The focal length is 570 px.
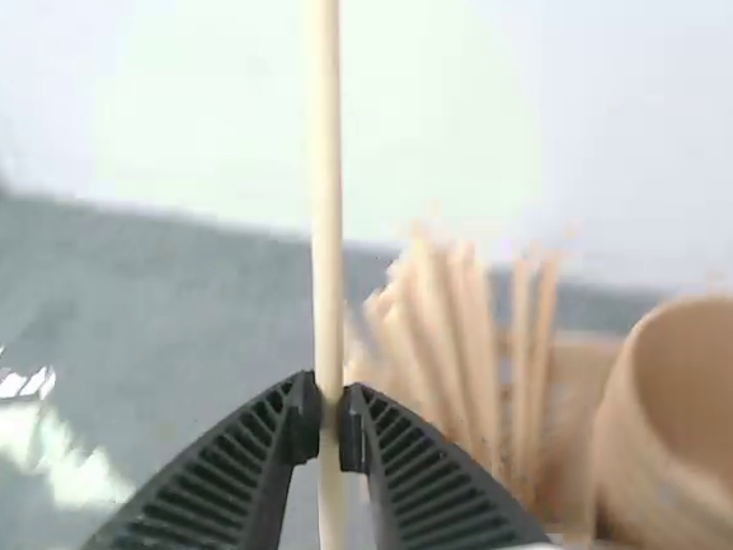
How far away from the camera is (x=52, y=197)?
0.514m

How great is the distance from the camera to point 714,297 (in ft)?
0.562

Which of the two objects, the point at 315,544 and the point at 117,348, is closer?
the point at 315,544

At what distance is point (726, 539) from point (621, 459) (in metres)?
0.030

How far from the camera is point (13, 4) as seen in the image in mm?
434

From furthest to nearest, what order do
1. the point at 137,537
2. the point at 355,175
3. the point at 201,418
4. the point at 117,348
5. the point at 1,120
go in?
1. the point at 1,120
2. the point at 355,175
3. the point at 117,348
4. the point at 201,418
5. the point at 137,537

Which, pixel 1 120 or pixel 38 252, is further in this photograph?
pixel 1 120

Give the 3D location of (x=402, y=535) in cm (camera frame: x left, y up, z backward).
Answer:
(-0.5, -3.7, -8.2)

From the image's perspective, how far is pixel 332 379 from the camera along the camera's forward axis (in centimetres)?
12.6

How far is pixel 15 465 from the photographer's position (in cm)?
33.9

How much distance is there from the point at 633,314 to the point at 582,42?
0.635ft

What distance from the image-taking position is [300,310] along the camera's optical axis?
0.421 m

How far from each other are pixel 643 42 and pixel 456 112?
0.120 metres

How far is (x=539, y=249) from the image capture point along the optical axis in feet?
1.514

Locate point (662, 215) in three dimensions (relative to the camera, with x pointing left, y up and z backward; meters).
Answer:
(-0.213, 0.043, -0.413)

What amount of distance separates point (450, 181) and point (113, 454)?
0.296m

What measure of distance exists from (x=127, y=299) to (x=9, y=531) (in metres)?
0.170

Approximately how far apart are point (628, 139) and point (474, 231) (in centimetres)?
13.3

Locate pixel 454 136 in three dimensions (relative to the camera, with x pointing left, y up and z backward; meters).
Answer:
(-0.063, 0.100, -0.414)

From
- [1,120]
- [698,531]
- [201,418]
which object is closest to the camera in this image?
[698,531]

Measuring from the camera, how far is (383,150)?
438 millimetres

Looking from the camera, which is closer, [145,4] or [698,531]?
[698,531]

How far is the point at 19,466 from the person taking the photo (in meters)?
0.338
